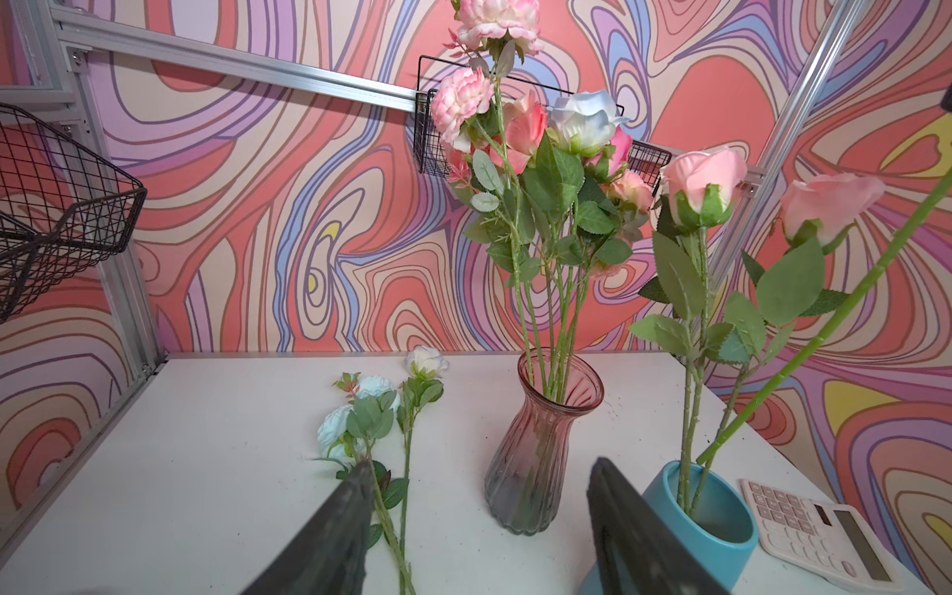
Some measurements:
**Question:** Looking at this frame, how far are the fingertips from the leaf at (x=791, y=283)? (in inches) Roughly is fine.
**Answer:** Around 12 in to the leaf at (x=791, y=283).

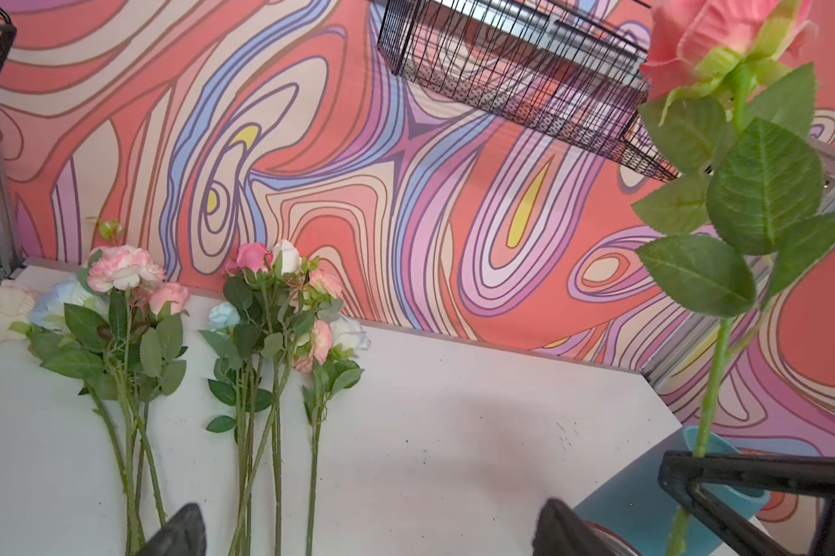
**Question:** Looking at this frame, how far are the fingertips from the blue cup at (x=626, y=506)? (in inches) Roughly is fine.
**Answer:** Around 16 in to the blue cup at (x=626, y=506).

